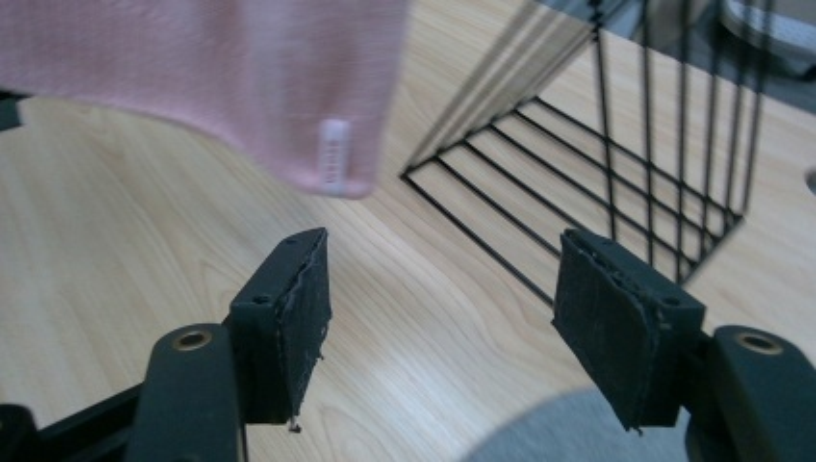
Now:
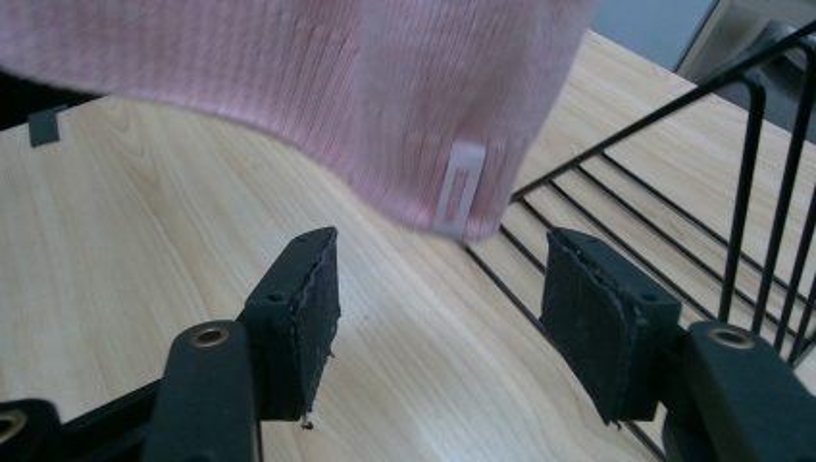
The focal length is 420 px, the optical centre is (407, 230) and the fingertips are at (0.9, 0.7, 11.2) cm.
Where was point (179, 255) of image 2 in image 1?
[148, 214]
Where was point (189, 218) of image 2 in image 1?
[156, 183]
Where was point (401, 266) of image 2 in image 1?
[355, 206]
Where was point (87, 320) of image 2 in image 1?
[61, 276]
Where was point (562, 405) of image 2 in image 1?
[507, 307]
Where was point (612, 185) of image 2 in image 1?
[549, 126]
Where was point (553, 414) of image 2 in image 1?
[499, 317]
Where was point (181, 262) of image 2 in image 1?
[150, 221]
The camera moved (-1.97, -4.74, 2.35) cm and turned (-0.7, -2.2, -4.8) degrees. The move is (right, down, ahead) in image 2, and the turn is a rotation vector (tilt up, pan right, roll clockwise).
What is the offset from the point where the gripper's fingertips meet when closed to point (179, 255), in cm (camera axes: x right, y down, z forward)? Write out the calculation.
Match in image 1: (148, 214)
Lens distortion: small
Without the rotation = (148, 214) rotated by (0.7, 2.2, 4.8) degrees = (172, 189)
Shift in y = 189 - 255 = -66 px
Pixels from centre = 189 - 230 = -41 px
Depth = (focal length * move down - pixels from centre * move ahead) / shift = (420 * (-4.74) - (-41) * 2.35) / (-66) = (-1990.8 - (-96.35)) / (-66) = -1894.45 / (-66) = 28.7 cm
Right of the camera = (x - centre x) * depth / focal length = (179 - 407) * 28.7 / 420 = -15.6 cm
Down from the camera = (y - centre y) * depth / focal length = (255 - 230) * 28.7 / 420 = 1.7 cm
Offset = (right, down, depth) - fingertips = (-15.6, 1.7, 28.7) - (0.9, 0.7, 11.2) = (-16.5, 1.0, 17.5) cm
Between the fingers? no
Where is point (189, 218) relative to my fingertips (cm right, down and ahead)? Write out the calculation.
Match in image 1: (156, 183)
Lens distortion: small
Without the rotation = (156, 183) rotated by (0.7, 2.2, 4.8) degrees = (182, 159)
Shift in y = 159 - 218 = -59 px
Pixels from centre = 159 - 230 = -71 px
Depth = (focal length * move down - pixels from centre * move ahead) / shift = (420 * (-4.74) - (-71) * 2.35) / (-59) = (-1990.8 - (-166.85)) / (-59) = -1823.95 / (-59) = 30.9 cm
Right of the camera = (x - centre x) * depth / focal length = (189 - 407) * 30.9 / 420 = -16.0 cm
Down from the camera = (y - centre y) * depth / focal length = (218 - 230) * 30.9 / 420 = -0.9 cm
Offset = (right, down, depth) - fingertips = (-16.0, -0.9, 30.9) - (0.9, 0.7, 11.2) = (-16.9, -1.6, 19.7) cm
Between the fingers? no
